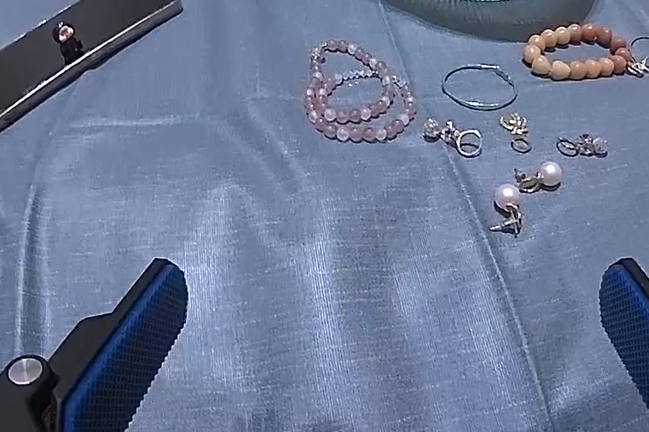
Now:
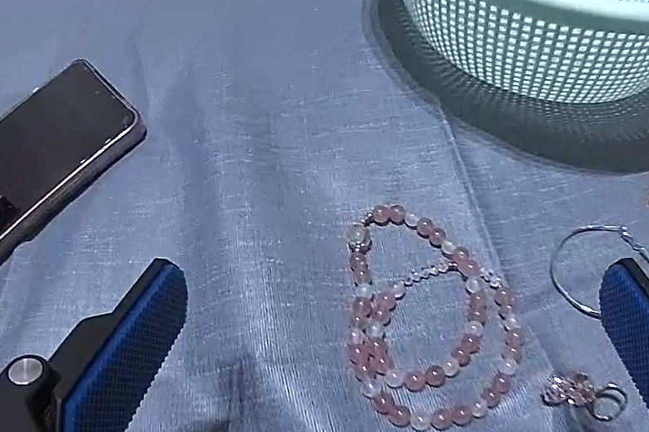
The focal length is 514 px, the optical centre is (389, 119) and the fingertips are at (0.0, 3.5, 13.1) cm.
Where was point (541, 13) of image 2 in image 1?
out of view
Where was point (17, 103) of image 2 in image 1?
out of view
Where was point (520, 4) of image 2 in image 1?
out of view
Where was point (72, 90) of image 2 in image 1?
out of view
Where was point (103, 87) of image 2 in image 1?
out of view
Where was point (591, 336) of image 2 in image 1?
[462, 115]
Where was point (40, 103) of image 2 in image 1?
out of view
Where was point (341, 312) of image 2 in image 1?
[301, 84]
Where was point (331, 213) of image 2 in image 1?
[301, 43]
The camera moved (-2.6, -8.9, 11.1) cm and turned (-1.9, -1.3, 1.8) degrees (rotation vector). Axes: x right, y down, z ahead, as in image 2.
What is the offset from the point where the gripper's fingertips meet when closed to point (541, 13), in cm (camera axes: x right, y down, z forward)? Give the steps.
In image 1: out of view, so can't triangulate
Estimated depth ≈ 17.0 cm
Right of the camera ≈ 5.3 cm
Down from the camera ≈ -3.7 cm
From the fingertips = (right, down, depth) - fingertips = (5.3, -3.7, 17.0) - (0.0, 3.5, 13.1) = (5.3, -7.2, 3.9) cm
Between the fingers? no
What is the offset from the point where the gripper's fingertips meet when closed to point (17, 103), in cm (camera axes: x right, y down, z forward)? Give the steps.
In image 1: out of view, so can't triangulate
Estimated depth ≈ 21.9 cm
Right of the camera ≈ -19.6 cm
Down from the camera ≈ -0.8 cm
From the fingertips = (right, down, depth) - fingertips = (-19.6, -0.8, 21.9) - (0.0, 3.5, 13.1) = (-19.6, -4.3, 8.8) cm
Between the fingers? no
